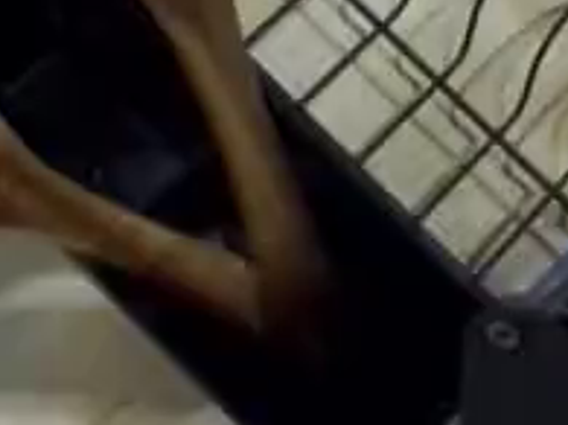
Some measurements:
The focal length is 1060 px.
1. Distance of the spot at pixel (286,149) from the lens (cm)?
24.4cm
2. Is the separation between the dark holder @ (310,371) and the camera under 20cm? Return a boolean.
false
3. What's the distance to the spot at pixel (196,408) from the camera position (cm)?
33.7cm
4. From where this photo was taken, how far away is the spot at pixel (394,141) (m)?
0.370m
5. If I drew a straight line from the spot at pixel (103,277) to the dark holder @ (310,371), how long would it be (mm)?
67mm
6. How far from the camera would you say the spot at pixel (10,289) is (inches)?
13.4in
